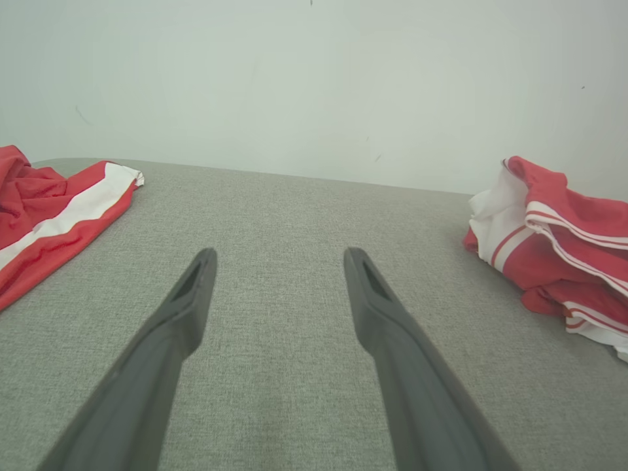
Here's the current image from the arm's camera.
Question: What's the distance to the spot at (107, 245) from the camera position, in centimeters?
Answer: 25.8

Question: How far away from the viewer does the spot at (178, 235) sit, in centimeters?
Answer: 28.8

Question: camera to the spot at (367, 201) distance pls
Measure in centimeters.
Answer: 43.4

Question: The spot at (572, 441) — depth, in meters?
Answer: 0.208

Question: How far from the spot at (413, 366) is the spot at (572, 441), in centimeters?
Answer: 22.7

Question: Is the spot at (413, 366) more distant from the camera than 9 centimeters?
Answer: No

